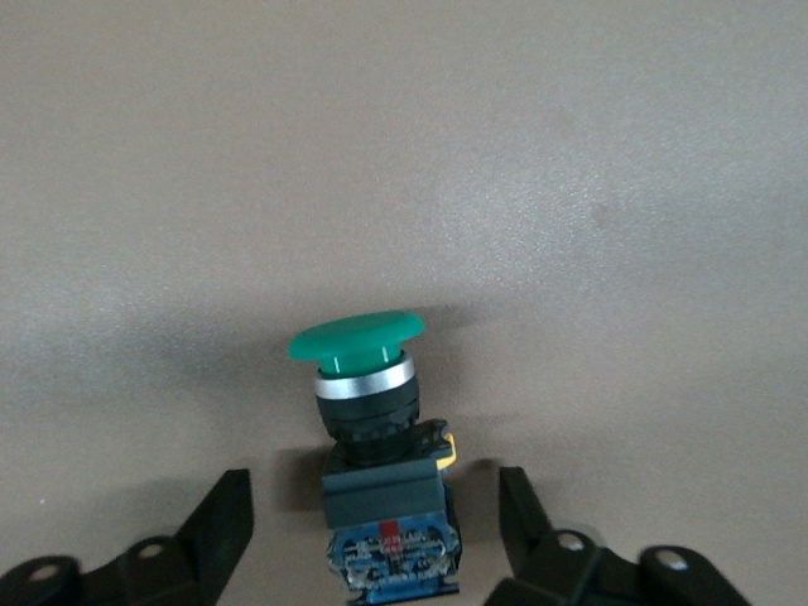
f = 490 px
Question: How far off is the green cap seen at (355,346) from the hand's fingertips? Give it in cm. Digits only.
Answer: 6.0

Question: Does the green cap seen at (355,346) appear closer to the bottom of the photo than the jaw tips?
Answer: no

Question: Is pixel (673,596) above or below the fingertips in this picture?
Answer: below

